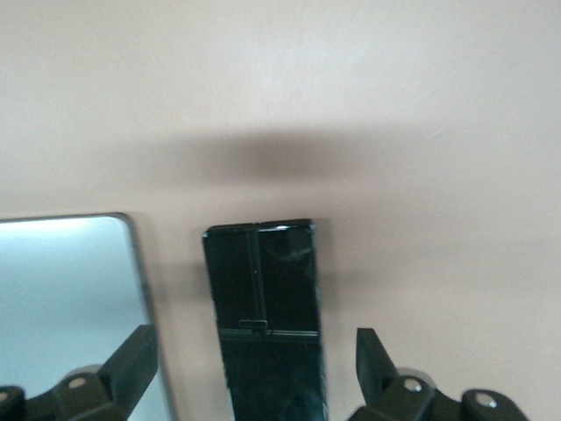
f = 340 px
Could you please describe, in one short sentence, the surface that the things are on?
They are on a plain, pale, smooth surface with soft shadows.

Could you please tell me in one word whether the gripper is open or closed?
Open

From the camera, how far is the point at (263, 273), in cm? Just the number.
23

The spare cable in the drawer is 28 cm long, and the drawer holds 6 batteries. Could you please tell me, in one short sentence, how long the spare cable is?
The spare cable is 28 cm long.

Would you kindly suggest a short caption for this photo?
Glossy black item between gripper fingers

